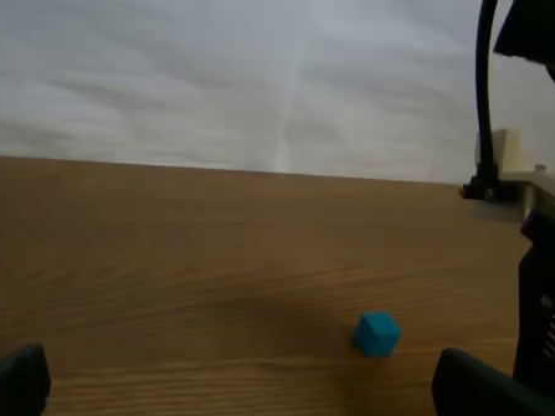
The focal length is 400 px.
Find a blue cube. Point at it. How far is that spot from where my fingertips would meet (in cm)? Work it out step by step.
Where the fingertips would meet: pixel (236, 373), depth: about 9.6 cm
Blue cube: pixel (376, 333), depth: about 34.2 cm
Forward = object depth - fingertip depth = 34.2 - 9.6 = 24.6 cm
Right of the fingertips: about 12.0 cm
Down from the fingertips: about 5.7 cm
Distance = sqrt(forward^2 + right^2 + down^2) = sqrt(24.6^2 + 12.0^2 + 5.7^2) = 28.0 cm
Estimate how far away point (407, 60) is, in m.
0.627
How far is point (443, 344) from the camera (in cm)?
38.1
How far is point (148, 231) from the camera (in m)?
0.466
